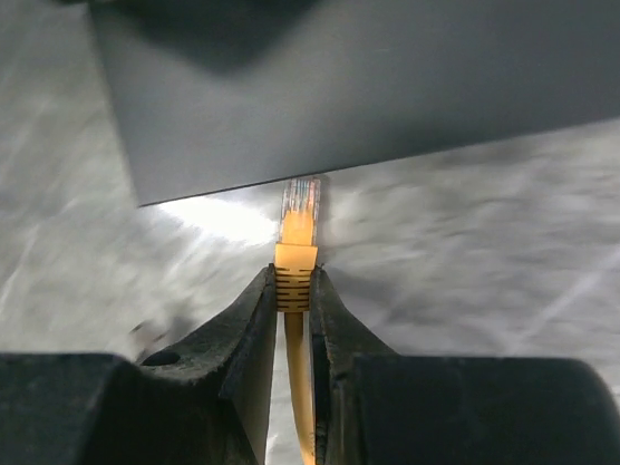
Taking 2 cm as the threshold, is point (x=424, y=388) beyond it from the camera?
Yep
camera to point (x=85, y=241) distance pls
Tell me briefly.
Around 15.9 cm.
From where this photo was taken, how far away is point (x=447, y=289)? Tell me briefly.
Around 14.7 cm.
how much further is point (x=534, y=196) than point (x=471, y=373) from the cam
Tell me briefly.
That's about 10.3 cm.
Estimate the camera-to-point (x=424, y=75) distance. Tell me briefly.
Maybe 13.2 cm.
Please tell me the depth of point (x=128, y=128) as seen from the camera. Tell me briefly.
Looks like 14.7 cm.
